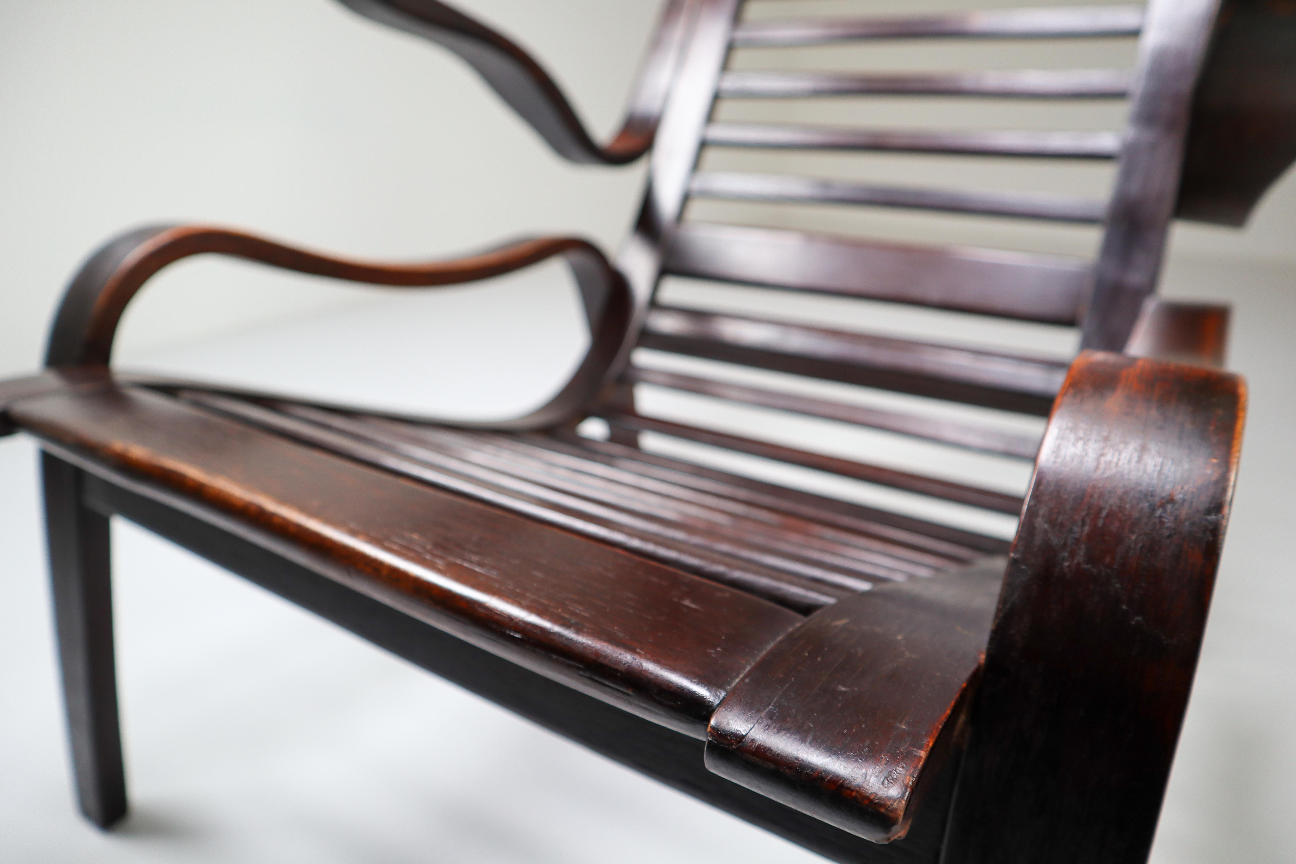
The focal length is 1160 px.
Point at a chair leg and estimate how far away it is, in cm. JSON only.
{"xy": [86, 640], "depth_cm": 90.2}
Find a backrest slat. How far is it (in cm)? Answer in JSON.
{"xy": [885, 270], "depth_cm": 123.5}
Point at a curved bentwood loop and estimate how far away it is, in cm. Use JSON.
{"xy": [185, 241], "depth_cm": 92.1}
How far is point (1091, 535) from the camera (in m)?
0.518
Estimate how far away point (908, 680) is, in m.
0.530
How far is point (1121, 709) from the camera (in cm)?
51.2
